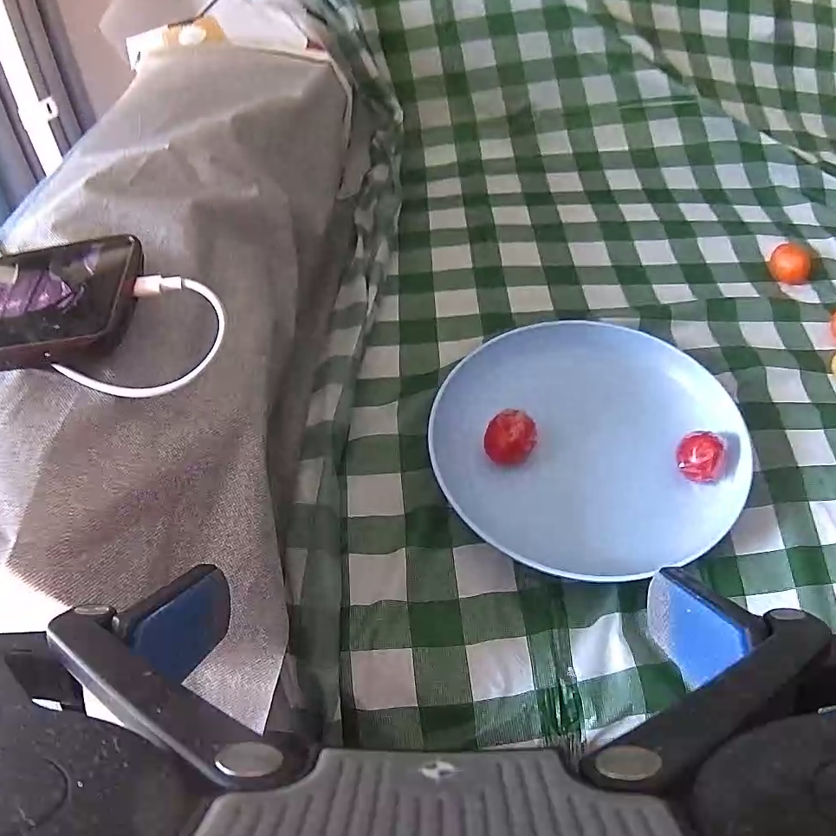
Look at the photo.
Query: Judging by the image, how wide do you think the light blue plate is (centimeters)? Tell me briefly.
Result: About 19.6 cm, judging by the image.
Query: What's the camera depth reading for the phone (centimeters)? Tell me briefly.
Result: Around 24.9 cm.
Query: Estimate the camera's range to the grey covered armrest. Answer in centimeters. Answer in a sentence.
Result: That's 27.0 cm.
